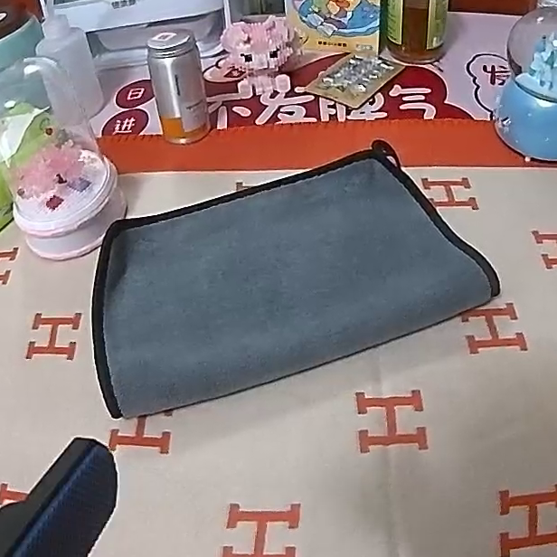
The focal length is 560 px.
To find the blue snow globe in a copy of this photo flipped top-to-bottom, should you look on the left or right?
right
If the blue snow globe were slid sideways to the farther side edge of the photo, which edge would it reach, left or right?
left
